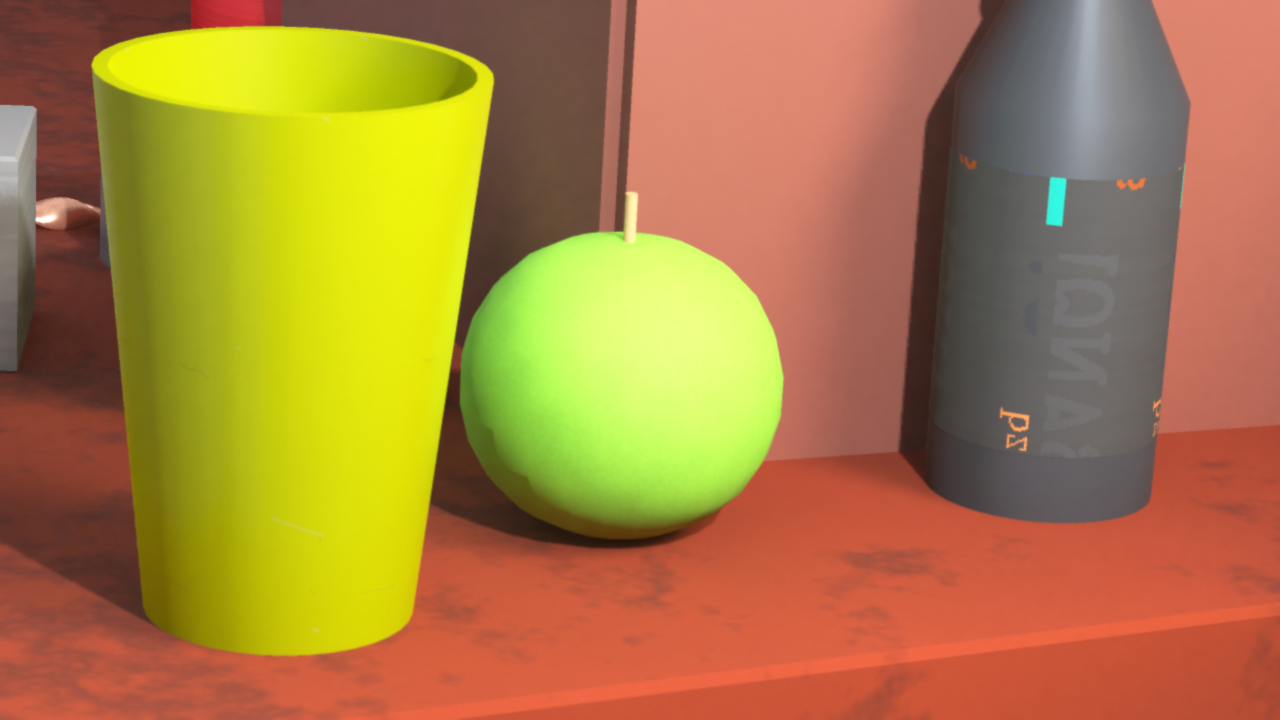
- the cup @ 285,318 or the spot at pixel 969,117 in front: The cup @ 285,318
- depth at the spot at pixel 1228,63: 0.846 m
- the spot at pixel 817,175 depth estimate: 0.817 m
